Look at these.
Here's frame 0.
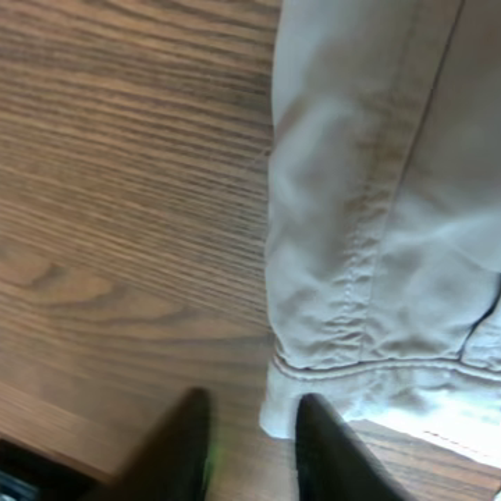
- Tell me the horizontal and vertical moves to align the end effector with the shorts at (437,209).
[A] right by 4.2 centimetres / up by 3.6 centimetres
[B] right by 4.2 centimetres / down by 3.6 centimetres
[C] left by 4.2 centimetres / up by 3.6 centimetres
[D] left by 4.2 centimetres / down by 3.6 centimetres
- A
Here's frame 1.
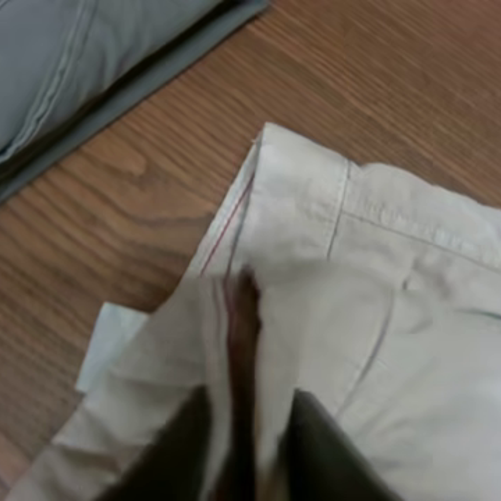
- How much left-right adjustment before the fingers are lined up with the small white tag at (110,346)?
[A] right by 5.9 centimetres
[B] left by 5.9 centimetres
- B
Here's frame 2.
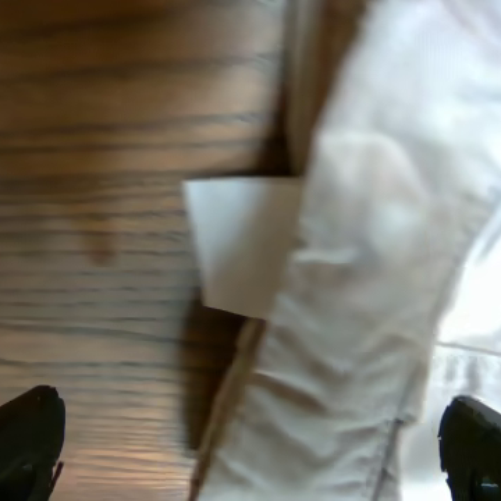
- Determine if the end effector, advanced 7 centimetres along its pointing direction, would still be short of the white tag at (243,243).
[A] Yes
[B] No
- B
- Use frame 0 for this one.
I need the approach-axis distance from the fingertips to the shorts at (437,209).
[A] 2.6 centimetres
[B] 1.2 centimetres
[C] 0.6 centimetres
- A
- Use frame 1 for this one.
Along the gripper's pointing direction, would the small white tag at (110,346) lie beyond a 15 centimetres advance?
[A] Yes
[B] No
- B
